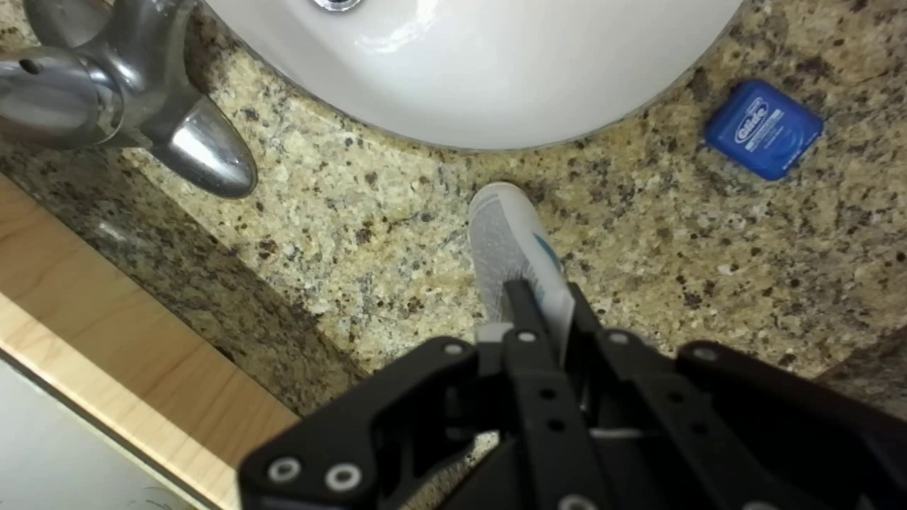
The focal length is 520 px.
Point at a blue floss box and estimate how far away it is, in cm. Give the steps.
Pixel: (764, 129)
Endpoints: (723, 104), (802, 154)
Size in the image = sqrt((802 - 723)^2 + (154 - 104)^2) = 93 px
Actual size: about 5.0 cm
Distance = focal length * actual size / size in the image = 520 * 5.0 / 93 = 28.0 cm
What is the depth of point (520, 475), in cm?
8.4
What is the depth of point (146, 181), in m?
0.338
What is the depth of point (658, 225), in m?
0.329
